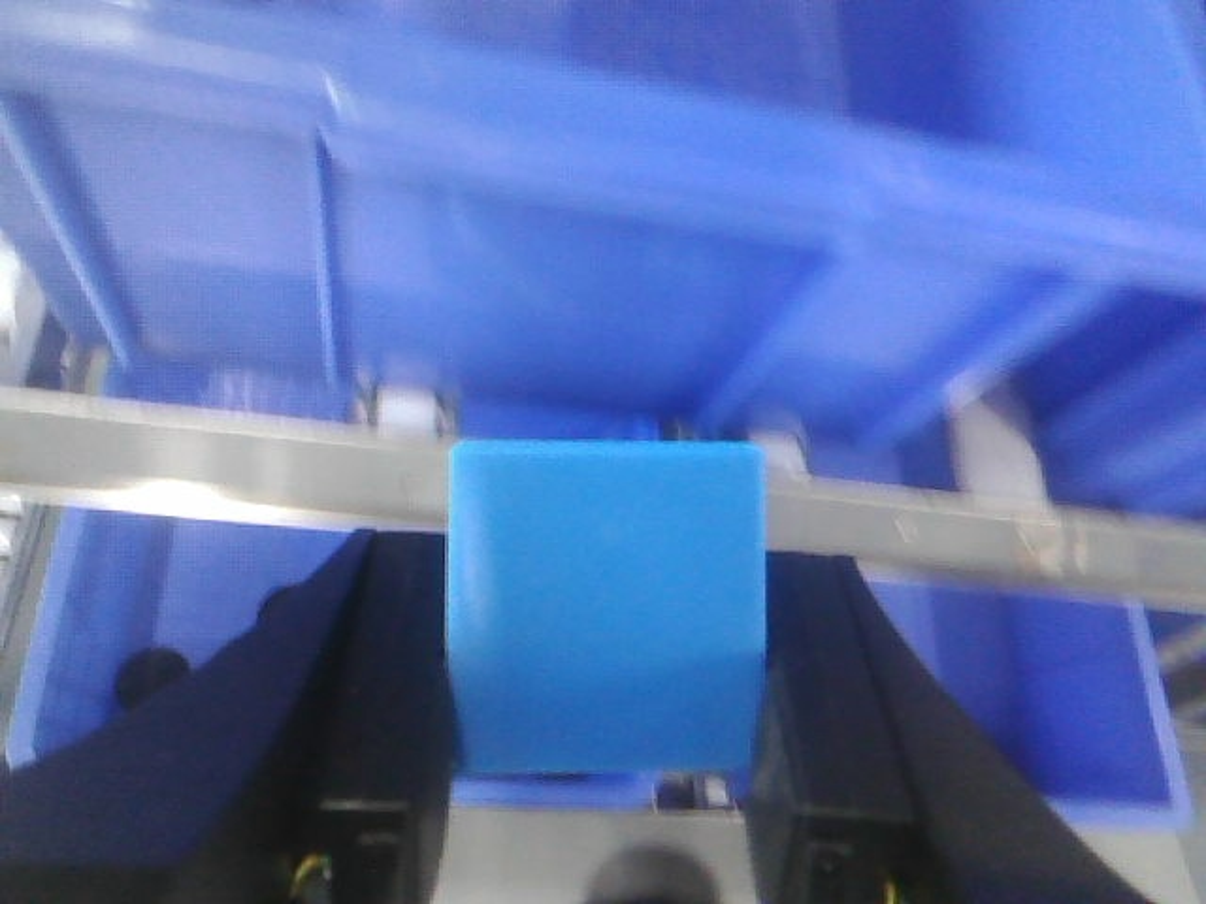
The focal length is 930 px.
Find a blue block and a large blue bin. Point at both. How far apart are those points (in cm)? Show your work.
Blue block: at (609, 569), depth ≈ 9.6 cm
Large blue bin: at (585, 217), depth ≈ 22.3 cm
Offset in the image plane ≈ 6.3 cm
Depth offset = 22.3 − 9.6 = 12.7 cm
Distance = √(offset in the image plane² + depth offset²) = √(6.3² + 12.7²) = 14.2 cm
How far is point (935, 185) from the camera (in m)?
0.248
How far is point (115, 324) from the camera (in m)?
0.334
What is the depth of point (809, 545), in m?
0.355
